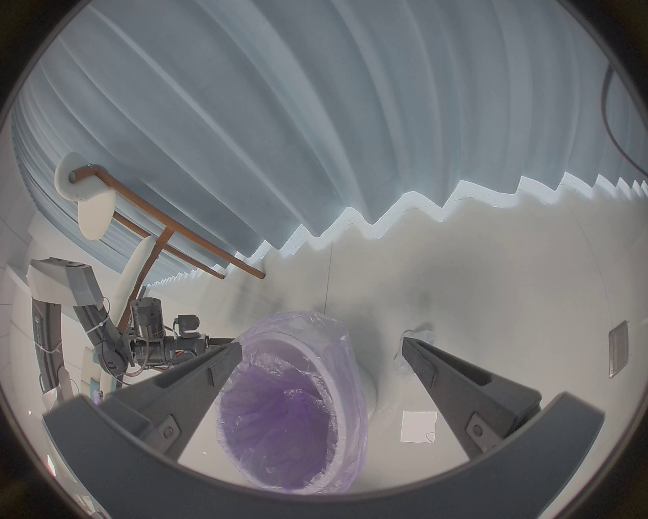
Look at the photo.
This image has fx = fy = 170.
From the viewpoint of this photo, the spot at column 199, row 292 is 86.8 cm away.
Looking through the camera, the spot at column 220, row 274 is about 77.7 cm away.
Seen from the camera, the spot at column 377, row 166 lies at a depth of 39.9 cm.
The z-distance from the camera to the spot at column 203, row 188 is 48.4 cm.
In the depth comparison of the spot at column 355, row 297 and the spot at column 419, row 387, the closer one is the spot at column 419, row 387.
